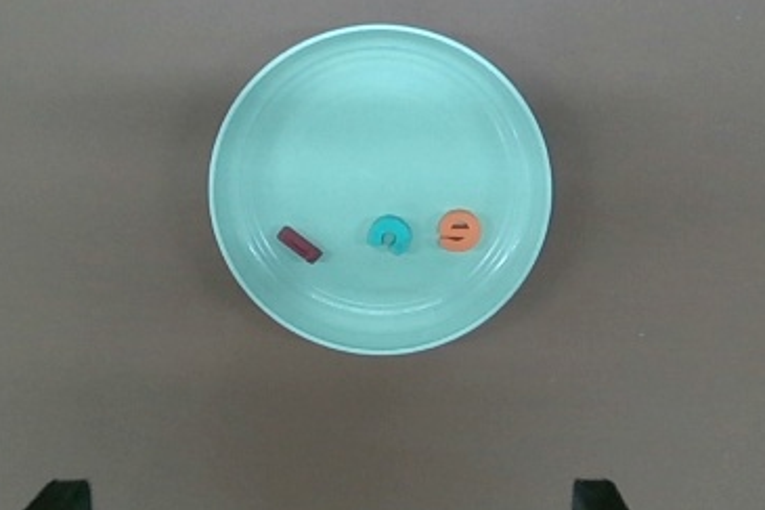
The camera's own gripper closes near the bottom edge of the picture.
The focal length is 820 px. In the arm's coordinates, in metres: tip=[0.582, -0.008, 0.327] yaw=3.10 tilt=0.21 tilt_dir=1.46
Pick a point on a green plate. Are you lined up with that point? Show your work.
Green plate: pixel (372, 122)
Going straight down, the gripper lands at: (375, 129)
Offset right in the image ≈ -0.002 m
Offset up in the image ≈ 0.004 m
Image right, in the arm's axes = (cos(yaw), sin(yaw)) = (cos(3.10), sin(3.10)) = (-0.999, 0.042)
Image up, in the arm's axes = (-sin(yaw), cos(yaw)) = (-0.042, -0.999)
Move = offset right · image right + offset up · image up = -0.002 · (-0.999, 0.042) + 0.004 · (-0.042, -0.999) = (0.002, -0.004) m
Goal = tip + move = (0.582, -0.008) + (0.002, -0.004) = (0.584, -0.012) m
Length of the move = √(0.002² + (-0.004)²) = 0.004 m
Lined up (within 0.02 m)? 0.004 < 0.02, so yes
